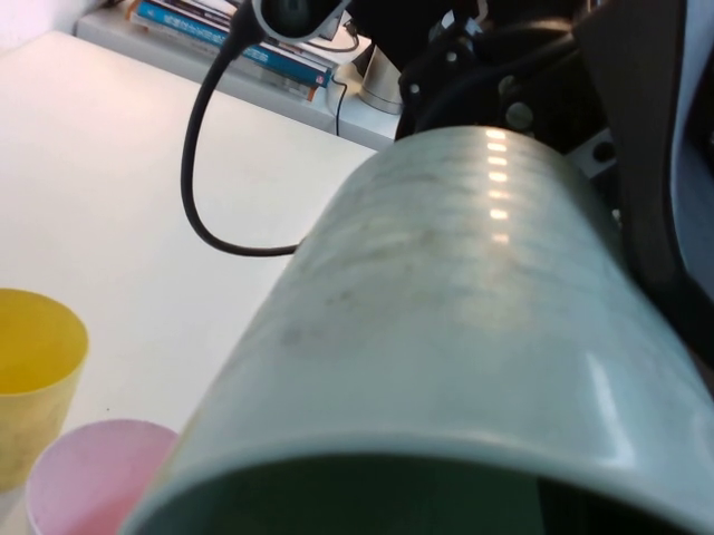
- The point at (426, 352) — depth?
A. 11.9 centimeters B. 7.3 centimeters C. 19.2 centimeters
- B.
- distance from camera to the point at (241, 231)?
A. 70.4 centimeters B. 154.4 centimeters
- A.
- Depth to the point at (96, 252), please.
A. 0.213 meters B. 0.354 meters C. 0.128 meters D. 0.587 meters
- D.
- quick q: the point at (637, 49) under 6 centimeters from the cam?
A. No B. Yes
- A.
